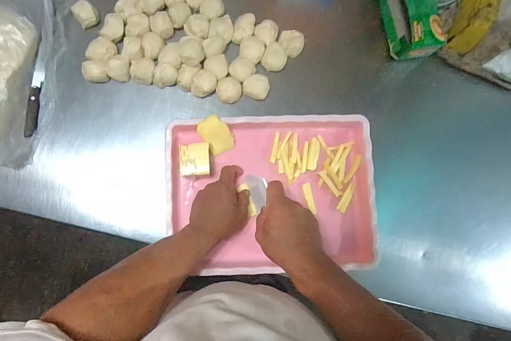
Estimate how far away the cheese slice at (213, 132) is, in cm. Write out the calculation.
Opposite edges: (205, 118), (227, 150)
True size ≈ 7.1 cm
Size in pixels = √((227 − 205)² + (150 − 118)²) = 39 px
Focal length ≈ 290 px
Depth = focal length × true size / size in pixels = 290 × 7.1 / 39 = 52.8 cm
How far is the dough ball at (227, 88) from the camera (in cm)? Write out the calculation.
Opposite edges: (229, 76), (229, 104)
True size ≈ 5.2 cm
Size in pixels = 104 − 76 = 28 px
Depth = focal length × true size / size in pixels = 290 × 5.2 / 28 = 53.9 cm
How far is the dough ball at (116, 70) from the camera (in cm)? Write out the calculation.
Opposite edges: (119, 54), (119, 82)
True size ≈ 5.1 cm
Size in pixels = 82 − 54 = 28 px
Depth = focal length × true size / size in pixels = 290 × 5.1 / 28 = 52.8 cm
